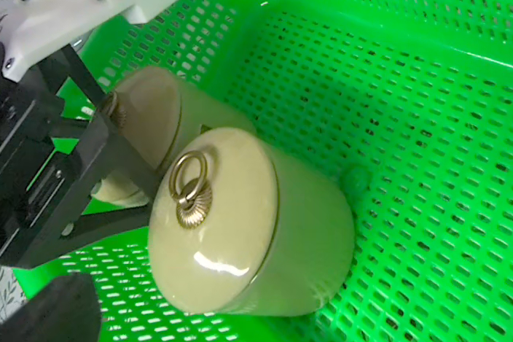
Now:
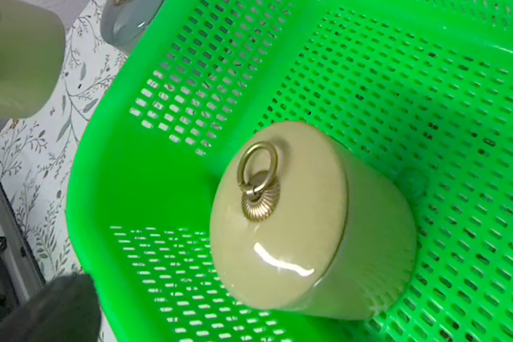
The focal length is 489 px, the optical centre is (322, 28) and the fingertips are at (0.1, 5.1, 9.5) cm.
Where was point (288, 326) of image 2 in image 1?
[240, 330]
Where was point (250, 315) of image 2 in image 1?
[201, 324]
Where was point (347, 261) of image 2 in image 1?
[289, 259]
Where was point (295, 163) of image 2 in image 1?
[225, 169]
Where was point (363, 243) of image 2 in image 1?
[304, 240]
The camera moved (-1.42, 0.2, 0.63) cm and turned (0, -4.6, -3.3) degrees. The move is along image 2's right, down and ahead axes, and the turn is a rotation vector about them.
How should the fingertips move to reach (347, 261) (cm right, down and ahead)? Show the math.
In image 1: (289, 259)
Lens distortion: small
With the camera's turn undone = (289, 259) rotated by (0, 4.6, 3.3) degrees = (315, 257)
Shift in x = 315 − 347 = -32 px
Pixels from centre = 315 − 322 = -7 px
Depth = (focal length × move right − pixels from centre × move ahead) ÷ shift = (489 × (-1.42) − (-7) × 0.63) ÷ (-32) = (-694.38 − (-4.41)) ÷ (-32) = -689.97 ÷ (-32) = 21.6 cm
Right of the camera ≈ 1.1 cm
Down from the camera ≈ 9.6 cm
From the fingertips = (right, down, depth) − fingertips = (1.1, 9.6, 21.6) − (0.1, 5.1, 9.5) = (1.0, 4.5, 12.1) cm
If I closed now, would that point be between the fingertips? no
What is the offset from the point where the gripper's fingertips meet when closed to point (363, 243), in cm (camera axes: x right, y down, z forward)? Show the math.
In image 1: (304, 240)
Lens distortion: small
With the camera's turn undone = (304, 240) rotated by (0, 4.6, 3.3) degrees = (331, 240)
Shift in x = 331 − 363 = -32 px
Pixels from centre = 331 − 322 = 9 px
Depth = (focal length × move right − pixels from centre × move ahead) ÷ shift = (489 × (-1.42) − 9 × 0.63) ÷ (-32) = (-694.38 − 5.67) ÷ (-32) = -700.05 ÷ (-32) = 21.9 cm
Right of the camera ≈ 1.8 cm
Down from the camera ≈ 9.0 cm
From the fingertips = (right, down, depth) − fingertips = (1.8, 9.0, 21.9) − (0.1, 5.1, 9.5) = (1.7, 3.9, 12.4) cm
If I closed now, would that point be between the fingertips? no
